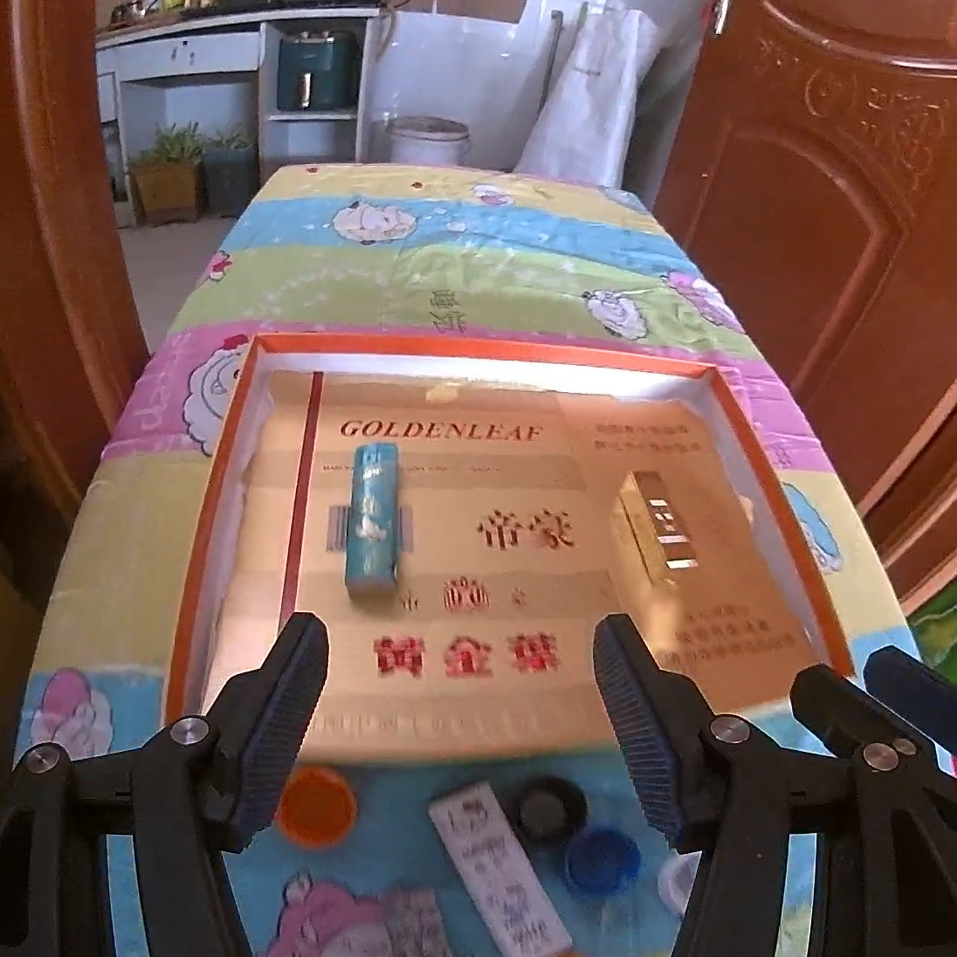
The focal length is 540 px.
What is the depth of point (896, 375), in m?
0.518
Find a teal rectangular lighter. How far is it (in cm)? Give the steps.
Pixel: (372, 519)
Edge pixels: (346, 523), (400, 523)
Size in pixels = 400 - 346 = 54 px
True size: about 2.5 cm
Depth = focal length * true size / size in pixels = 540 * 2.5 / 54 = 25.0 cm
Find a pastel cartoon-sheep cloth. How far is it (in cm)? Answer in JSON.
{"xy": [475, 270], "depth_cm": 43.3}
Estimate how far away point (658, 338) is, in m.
0.407
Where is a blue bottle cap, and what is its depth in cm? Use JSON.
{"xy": [600, 859], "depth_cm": 16.5}
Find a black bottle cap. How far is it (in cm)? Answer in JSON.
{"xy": [547, 806], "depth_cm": 17.5}
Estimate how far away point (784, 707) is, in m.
0.200
